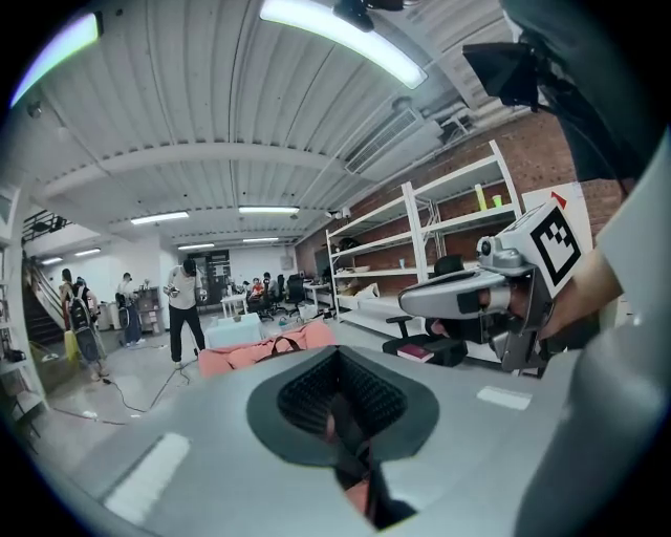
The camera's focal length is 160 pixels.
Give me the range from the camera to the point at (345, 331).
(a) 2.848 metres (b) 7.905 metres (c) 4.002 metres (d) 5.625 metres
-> (a) 2.848 metres
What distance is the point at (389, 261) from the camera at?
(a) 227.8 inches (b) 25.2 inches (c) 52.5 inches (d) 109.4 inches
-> (d) 109.4 inches
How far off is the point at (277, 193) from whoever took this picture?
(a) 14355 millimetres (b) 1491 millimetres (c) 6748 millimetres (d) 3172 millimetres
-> (d) 3172 millimetres
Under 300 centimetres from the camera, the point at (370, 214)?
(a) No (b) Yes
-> (b) Yes
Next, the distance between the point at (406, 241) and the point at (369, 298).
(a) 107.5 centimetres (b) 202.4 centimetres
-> (a) 107.5 centimetres
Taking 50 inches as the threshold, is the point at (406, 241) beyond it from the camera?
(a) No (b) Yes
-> (b) Yes
